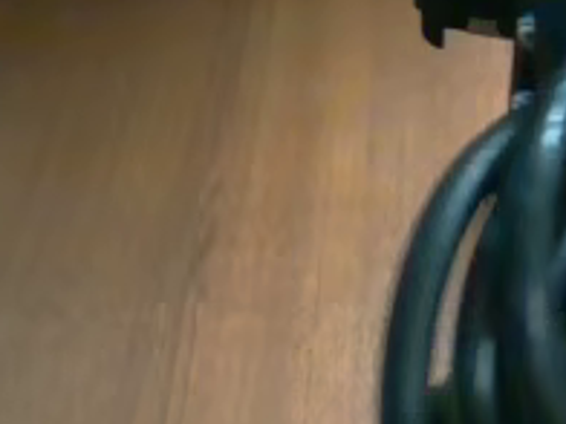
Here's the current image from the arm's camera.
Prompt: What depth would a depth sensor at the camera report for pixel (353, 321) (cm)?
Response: 58.2

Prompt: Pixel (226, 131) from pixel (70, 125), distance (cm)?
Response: 13.3

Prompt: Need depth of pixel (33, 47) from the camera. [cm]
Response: 82.4

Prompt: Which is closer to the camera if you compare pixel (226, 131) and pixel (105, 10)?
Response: pixel (226, 131)

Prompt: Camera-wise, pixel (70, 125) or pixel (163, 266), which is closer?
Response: pixel (163, 266)

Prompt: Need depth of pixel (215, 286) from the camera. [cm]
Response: 61.5

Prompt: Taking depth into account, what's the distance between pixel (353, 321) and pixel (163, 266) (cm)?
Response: 13.5

